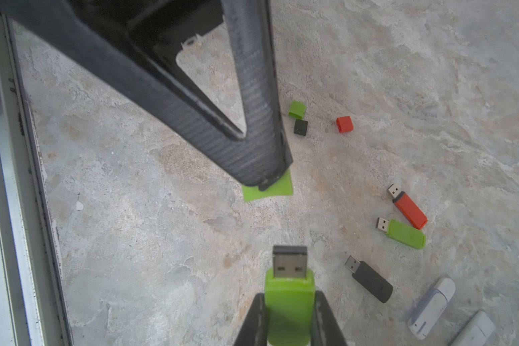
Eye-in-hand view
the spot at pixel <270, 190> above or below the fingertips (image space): above
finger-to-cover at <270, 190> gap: 4.8 cm
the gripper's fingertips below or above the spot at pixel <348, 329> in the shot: above
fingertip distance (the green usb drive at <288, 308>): 1.4 cm
